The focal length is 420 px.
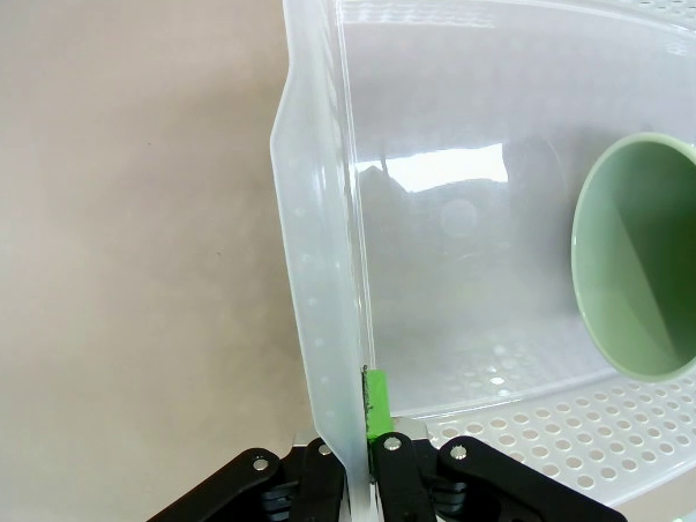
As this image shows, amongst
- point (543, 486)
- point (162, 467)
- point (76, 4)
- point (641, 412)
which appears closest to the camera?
point (543, 486)

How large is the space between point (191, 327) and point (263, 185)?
7.1cm

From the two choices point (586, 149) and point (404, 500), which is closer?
point (404, 500)

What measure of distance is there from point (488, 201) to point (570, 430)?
11.1cm

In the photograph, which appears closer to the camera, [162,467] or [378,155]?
[378,155]

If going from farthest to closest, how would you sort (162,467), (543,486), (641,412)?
(162,467)
(641,412)
(543,486)

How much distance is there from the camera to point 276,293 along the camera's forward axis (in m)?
0.170

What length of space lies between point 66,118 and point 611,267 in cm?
25.1

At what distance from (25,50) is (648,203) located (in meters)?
0.299

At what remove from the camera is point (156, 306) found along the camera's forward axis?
170 mm

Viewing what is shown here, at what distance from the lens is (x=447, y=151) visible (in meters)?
0.153

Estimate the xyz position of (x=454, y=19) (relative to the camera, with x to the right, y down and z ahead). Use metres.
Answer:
(0.040, -0.092, 0.137)

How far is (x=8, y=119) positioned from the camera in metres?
0.139

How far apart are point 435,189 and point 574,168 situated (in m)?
0.063

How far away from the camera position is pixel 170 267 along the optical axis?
16.5cm

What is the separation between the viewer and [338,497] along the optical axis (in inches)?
3.18

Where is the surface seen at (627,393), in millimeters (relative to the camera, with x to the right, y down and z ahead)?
(144, 67, 174)

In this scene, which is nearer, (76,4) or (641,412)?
(76,4)

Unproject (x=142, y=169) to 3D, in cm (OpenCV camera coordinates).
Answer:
(-8.3, -3.7, 15.2)

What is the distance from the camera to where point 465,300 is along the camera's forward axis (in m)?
0.173

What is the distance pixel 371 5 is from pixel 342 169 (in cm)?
6.4

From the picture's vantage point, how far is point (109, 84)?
14.0cm

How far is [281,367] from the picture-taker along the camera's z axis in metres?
0.181
